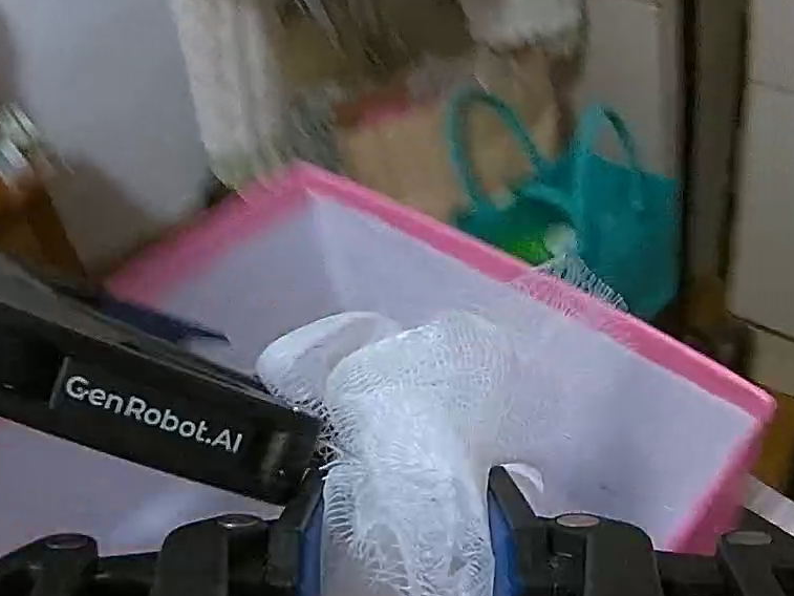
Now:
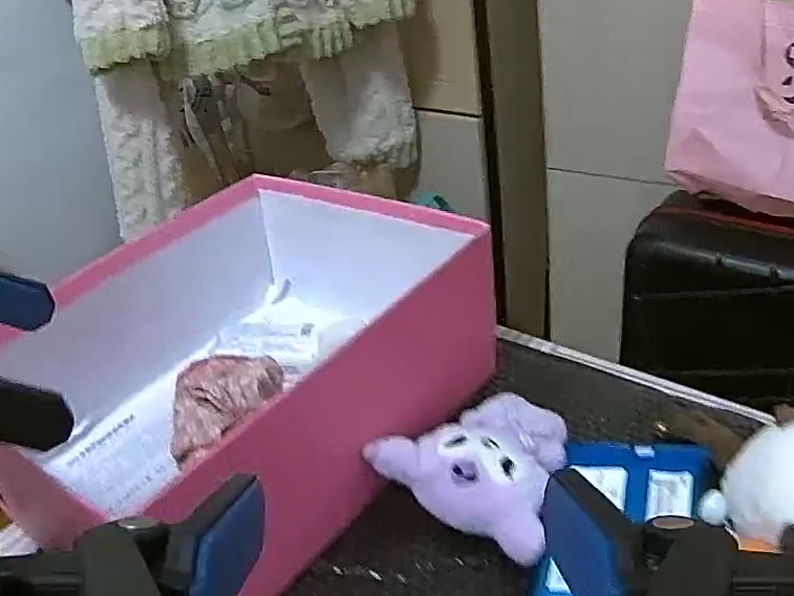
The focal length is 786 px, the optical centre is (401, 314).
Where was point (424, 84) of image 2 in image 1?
out of view
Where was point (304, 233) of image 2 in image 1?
[391, 279]
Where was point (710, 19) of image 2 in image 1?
out of view
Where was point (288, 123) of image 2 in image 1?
out of view
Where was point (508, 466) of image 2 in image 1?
out of view
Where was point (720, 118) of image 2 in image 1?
out of view
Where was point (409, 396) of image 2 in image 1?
out of view
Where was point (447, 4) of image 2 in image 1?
out of view
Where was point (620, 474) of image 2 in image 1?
out of view
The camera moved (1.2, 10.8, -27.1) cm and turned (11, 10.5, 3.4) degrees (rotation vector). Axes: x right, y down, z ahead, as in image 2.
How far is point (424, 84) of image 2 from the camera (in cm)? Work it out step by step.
Same point in image 1: out of view, so can't triangulate
Depth ≈ 143.0 cm
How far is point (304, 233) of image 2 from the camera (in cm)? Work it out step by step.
Same point in image 1: (391, 279)
Lens distortion: small
Without the rotation = (391, 279) rotated by (-11, -10.5, -3.4) degrees = (246, 437)
Shift in y = 437 − 233 = 204 px
Pixels from centre = 437 − 314 = 123 px
Depth = (focal length × move down − pixels from centre × move ahead) ÷ shift = (786 × 10.8 − 123 × (-27.1)) ÷ 204 = (8488.8 − (-3333.3)) ÷ 204 = 11822.1 ÷ 204 = 58.0 cm
